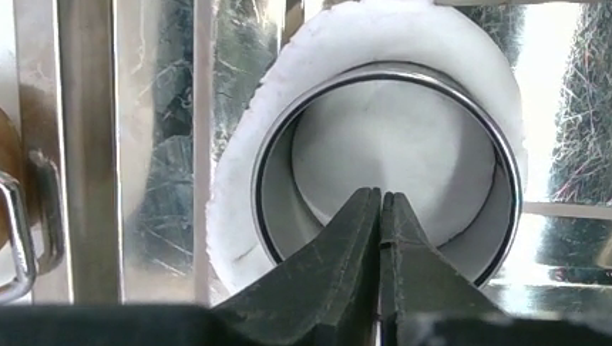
Say whether pixel (248, 140) is located less than 300 millimeters from the camera that shot this.
=> yes
what is distance of pixel (523, 309) to the camera
=> 187 millimeters from the camera.
In the actual world, pixel (386, 295) is how far from pixel (523, 309)?
=> 118 millimeters
How far back from the lens is pixel (33, 33)?
=> I'd estimate 169 millimeters.
For this image, determine the depth of pixel (386, 295).
=> 86 millimeters.
